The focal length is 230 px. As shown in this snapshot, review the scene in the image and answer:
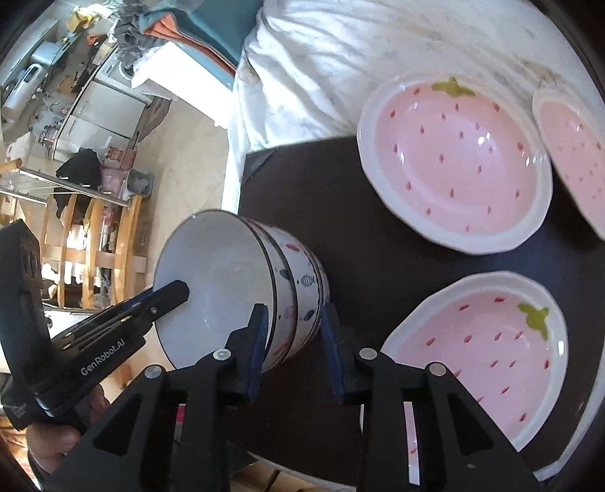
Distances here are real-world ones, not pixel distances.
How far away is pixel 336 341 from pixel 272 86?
0.339 metres

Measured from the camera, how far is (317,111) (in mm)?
241

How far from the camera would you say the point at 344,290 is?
20.5 centimetres

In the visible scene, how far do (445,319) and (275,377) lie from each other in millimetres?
176

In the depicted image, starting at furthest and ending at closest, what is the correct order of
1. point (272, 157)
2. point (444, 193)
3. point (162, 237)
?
point (162, 237)
point (272, 157)
point (444, 193)

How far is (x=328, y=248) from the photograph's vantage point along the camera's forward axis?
8.56 inches

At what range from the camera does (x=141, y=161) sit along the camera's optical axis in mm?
1505

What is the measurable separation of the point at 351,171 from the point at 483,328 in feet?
0.630

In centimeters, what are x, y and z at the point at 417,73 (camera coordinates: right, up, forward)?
(13.1, 18.8, 16.4)

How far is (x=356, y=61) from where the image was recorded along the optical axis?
231mm

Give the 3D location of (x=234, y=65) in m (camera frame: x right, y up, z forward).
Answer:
(-0.111, 0.352, 0.323)

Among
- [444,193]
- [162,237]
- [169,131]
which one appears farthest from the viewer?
[169,131]

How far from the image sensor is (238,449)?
0.739 ft

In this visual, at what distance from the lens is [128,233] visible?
1.073 m

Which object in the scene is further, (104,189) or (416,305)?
(104,189)

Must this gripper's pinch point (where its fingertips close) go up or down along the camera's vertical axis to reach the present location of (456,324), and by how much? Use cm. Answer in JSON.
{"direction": "down", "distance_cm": 2.2}

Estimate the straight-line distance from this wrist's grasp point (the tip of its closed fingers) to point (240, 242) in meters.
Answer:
0.066

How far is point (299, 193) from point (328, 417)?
0.234 m

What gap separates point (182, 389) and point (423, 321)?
16.0cm

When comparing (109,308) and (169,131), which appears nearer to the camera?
(109,308)

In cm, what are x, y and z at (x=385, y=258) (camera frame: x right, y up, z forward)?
(8.1, -0.5, 19.2)

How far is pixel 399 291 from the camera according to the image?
0.597 ft

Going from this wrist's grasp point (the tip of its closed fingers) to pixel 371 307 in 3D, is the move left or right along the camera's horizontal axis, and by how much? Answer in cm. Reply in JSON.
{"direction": "right", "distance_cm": 6.7}

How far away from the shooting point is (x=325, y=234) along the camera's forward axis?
22.1cm

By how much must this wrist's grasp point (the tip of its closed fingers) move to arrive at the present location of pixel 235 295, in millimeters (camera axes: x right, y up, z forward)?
(-45, 4, 42)

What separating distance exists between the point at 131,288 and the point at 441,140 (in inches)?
62.92

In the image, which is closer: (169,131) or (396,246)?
(396,246)
